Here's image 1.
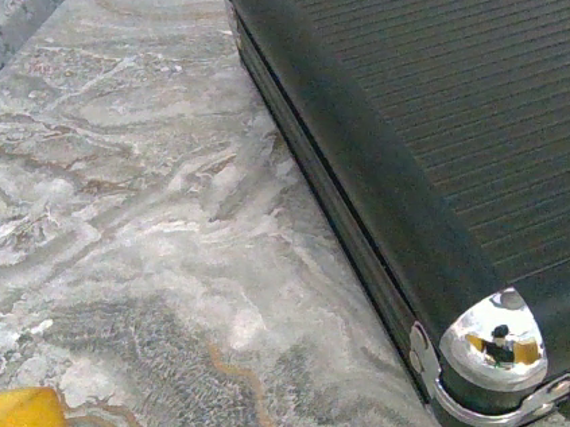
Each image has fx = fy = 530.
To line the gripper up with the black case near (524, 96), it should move 2.2 inches to the right and 1.6 inches up.
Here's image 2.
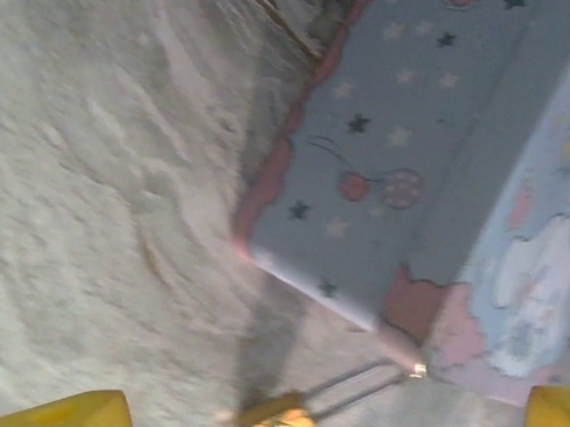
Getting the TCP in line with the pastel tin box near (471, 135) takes 1.5 inches to the right and 1.3 inches up.
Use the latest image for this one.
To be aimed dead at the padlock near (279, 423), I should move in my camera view down.
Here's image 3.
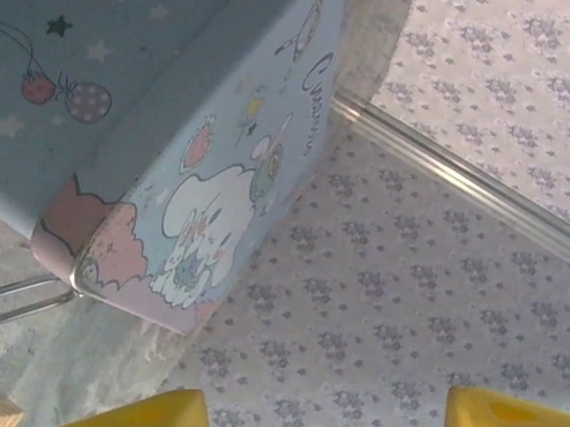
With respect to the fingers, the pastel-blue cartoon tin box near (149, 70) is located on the left.
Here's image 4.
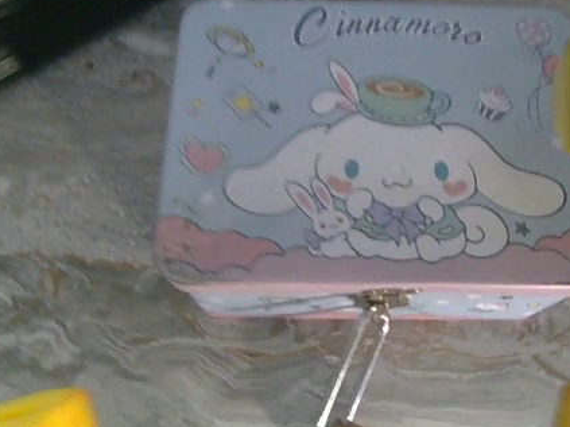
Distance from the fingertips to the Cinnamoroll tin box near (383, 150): 5.2 inches.
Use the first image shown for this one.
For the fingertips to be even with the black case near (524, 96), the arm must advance 3.0 inches.
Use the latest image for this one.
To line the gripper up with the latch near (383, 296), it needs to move 0.9 inches to the right.
